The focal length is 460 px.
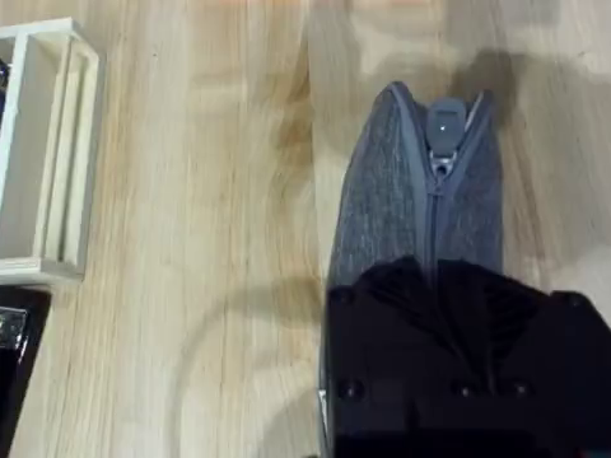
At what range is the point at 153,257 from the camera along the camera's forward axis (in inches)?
12.51

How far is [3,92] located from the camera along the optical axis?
336 millimetres

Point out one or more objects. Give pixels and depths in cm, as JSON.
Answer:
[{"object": "zipper slider", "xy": [442, 127], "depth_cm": 21.6}, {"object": "pale wooden tray", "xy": [28, 140], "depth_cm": 32.7}]

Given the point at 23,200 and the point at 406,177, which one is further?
the point at 23,200

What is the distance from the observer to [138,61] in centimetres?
36.3

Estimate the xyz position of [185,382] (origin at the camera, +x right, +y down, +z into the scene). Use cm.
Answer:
(-7.5, 9.6, 29.1)

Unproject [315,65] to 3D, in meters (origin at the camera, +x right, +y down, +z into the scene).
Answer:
(0.007, -0.117, 0.334)

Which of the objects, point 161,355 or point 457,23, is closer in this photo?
point 161,355

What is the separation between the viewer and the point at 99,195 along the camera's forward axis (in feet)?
1.110

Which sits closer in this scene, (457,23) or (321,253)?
(321,253)

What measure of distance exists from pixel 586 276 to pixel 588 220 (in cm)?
3.4

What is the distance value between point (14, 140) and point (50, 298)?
4.28 inches

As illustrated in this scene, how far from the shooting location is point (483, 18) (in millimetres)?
320

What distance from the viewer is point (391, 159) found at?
0.220m

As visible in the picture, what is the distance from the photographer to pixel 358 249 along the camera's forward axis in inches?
8.77

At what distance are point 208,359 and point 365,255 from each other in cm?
13.5

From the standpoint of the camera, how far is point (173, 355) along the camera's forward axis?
29.7cm

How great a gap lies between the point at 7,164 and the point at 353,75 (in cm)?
23.8
